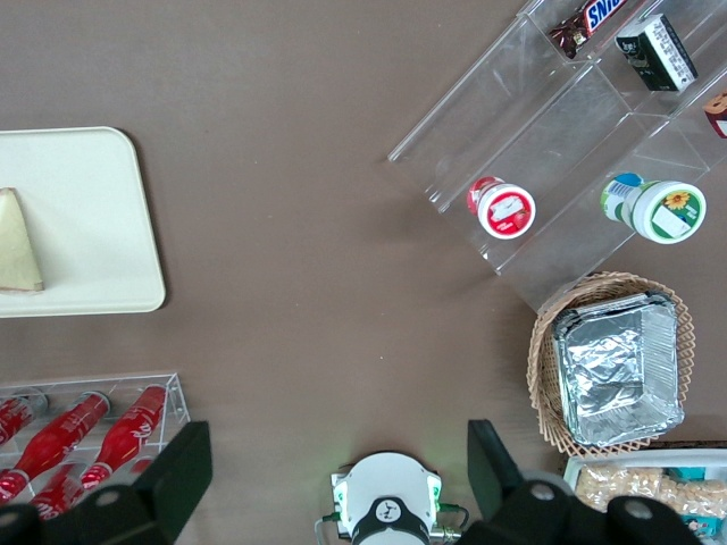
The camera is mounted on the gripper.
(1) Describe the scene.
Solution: A brownish-grey tabletop is seen from above, with a white tray holding a pale wedge at the left and a clear bin of red bottles below it. At the upper right, a clear divided organizer holds small packages and two tubs, with a wicker basket holding a foil-covered item beneath it. Dark gripper fingers and a white robot part are visible along the bottom edge.
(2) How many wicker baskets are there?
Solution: Just one
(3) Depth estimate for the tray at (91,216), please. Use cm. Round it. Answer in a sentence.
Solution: Relative to the camera, the tray at (91,216) sits at a depth of 62 cm.
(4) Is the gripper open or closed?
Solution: Open
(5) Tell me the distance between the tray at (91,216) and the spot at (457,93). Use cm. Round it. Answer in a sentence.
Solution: In the real scene, the tray at (91,216) and the spot at (457,93) are separated by 51 cm, point to point.
